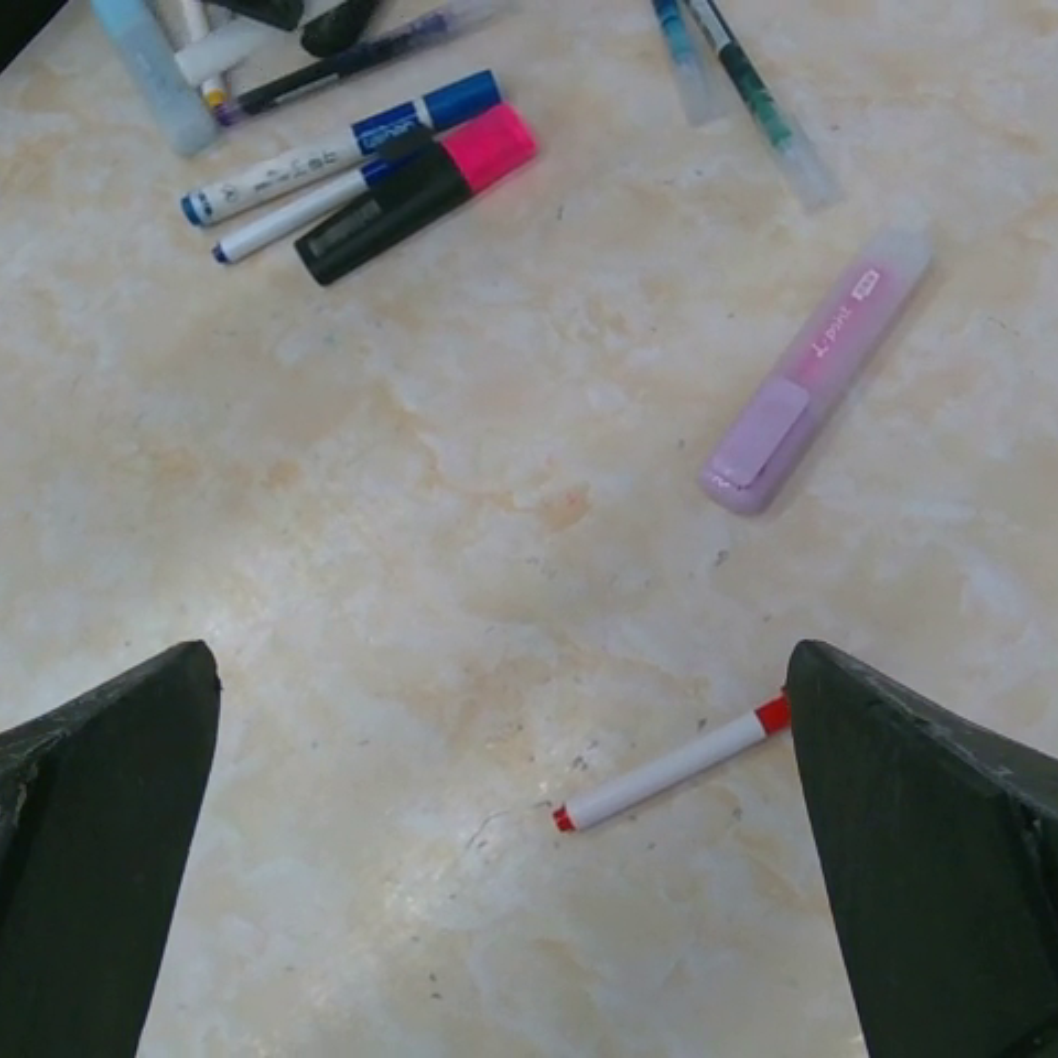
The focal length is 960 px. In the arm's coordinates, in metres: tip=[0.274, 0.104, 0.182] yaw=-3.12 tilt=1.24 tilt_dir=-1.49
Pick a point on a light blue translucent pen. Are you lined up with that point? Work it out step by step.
Light blue translucent pen: pixel (693, 78)
Spot straight below the gripper: (604, 787)
Offset right in the image ≈ 0.046 m
Offset up in the image ≈ 0.280 m
Image right, in the arm's axes = (cos(yaw), sin(yaw)) = (cos(-3.12), sin(-3.12)) = (-1.000, -0.022)
Image up, in the arm's axes = (-sin(yaw), cos(yaw)) = (0.022, -1.000)
Move = offset right × image right + offset up × image up = 0.046 × (-1.000, -0.022) + 0.280 × (0.022, -1.000) = (-0.040, -0.281) m
Target = tip + move = (0.274, 0.104) + (-0.040, -0.281) = (0.234, -0.177) m
Length of the move = √((-0.040)² + (-0.281)²) = 0.284 m
Lined up (within 0.02 m)? 0.284 ≥ 0.02, so no
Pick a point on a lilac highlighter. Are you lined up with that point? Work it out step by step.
Lilac highlighter: pixel (763, 446)
Spot straight below the gripper: (604, 787)
Offset right in the image ≈ 0.057 m
Offset up in the image ≈ 0.107 m
Image right, in the arm's axes = (cos(yaw), sin(yaw)) = (cos(-3.12), sin(-3.12)) = (-1.000, -0.022)
Image up, in the arm's axes = (-sin(yaw), cos(yaw)) = (0.022, -1.000)
Move = offset right × image right + offset up × image up = 0.057 × (-1.000, -0.022) + 0.107 × (0.022, -1.000) = (-0.055, -0.108) m
Target = tip + move = (0.274, 0.104) + (-0.055, -0.108) = (0.219, -0.004) m
Length of the move = √((-0.055)² + (-0.108)²) = 0.121 m
Lined up (within 0.02 m)? 0.121 ≥ 0.02, so no
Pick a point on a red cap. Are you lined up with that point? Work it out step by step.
Red cap: pixel (490, 144)
Spot straight below the gripper: (604, 787)
Offset right in the image ≈ -0.037 m
Offset up in the image ≈ 0.251 m
Image right, in the arm's axes = (cos(yaw), sin(yaw)) = (cos(-3.12), sin(-3.12)) = (-1.000, -0.022)
Image up, in the arm's axes = (-sin(yaw), cos(yaw)) = (0.022, -1.000)
Move = offset right × image right + offset up × image up = -0.037 × (-1.000, -0.022) + 0.251 × (0.022, -1.000) = (0.043, -0.250) m
Target = tip + move = (0.274, 0.104) + (0.043, -0.250) = (0.317, -0.146) m
Length of the move = √(0.043² + (-0.250)²) = 0.254 m
Lined up (within 0.02 m)? 0.254 ≥ 0.02, so no
